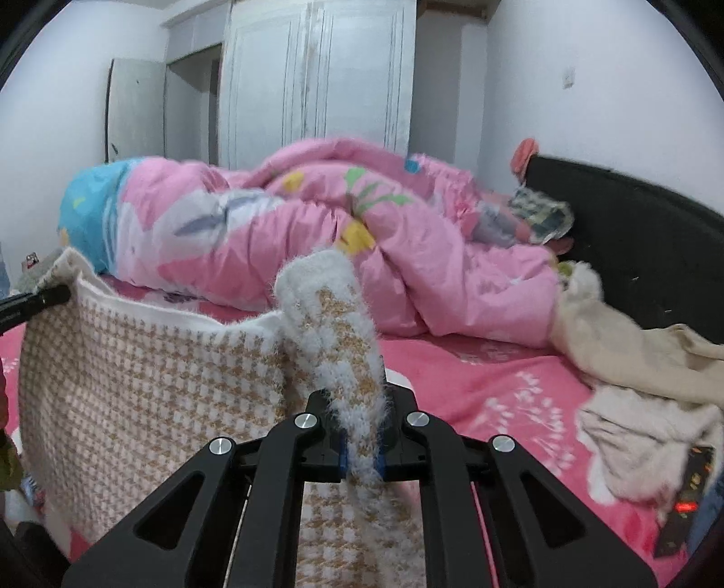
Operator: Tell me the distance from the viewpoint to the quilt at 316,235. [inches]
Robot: 17.3 in
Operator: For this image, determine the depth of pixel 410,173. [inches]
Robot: 23.8 in
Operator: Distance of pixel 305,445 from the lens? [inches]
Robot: 2.9 in
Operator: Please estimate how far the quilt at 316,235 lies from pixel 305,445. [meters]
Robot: 0.399 m
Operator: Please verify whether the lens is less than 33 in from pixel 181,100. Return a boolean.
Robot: false
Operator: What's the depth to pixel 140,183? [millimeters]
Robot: 450 mm
